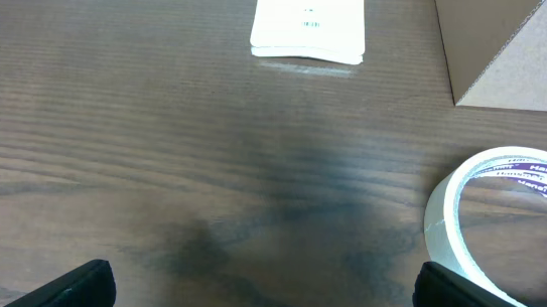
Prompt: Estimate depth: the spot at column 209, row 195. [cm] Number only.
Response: 18.9

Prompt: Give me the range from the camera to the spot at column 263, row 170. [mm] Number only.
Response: 197

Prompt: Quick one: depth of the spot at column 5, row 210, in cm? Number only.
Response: 18.3

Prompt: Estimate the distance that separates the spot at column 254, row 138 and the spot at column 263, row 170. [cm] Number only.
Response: 2.3

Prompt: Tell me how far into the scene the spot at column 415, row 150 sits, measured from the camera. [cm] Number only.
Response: 20.4

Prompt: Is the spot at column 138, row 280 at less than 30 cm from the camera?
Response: yes

